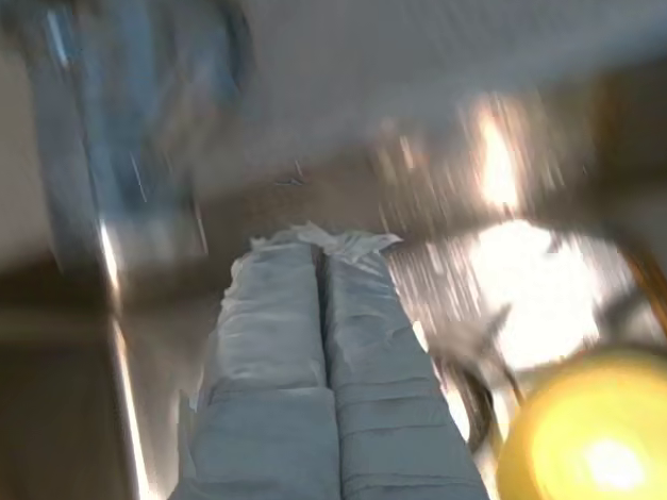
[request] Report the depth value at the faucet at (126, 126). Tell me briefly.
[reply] The range from the camera to the faucet at (126, 126) is 20.3 centimeters.
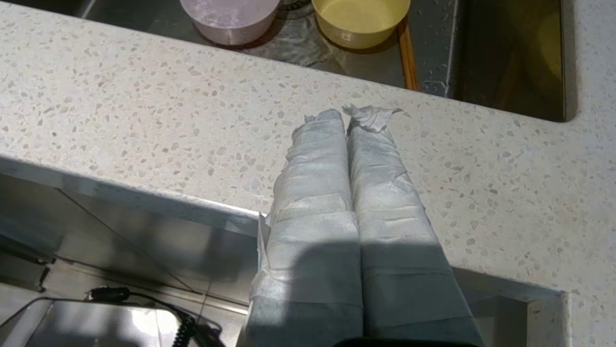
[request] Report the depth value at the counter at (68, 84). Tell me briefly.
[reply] The range from the camera to the counter at (68, 84) is 23.8 centimeters.
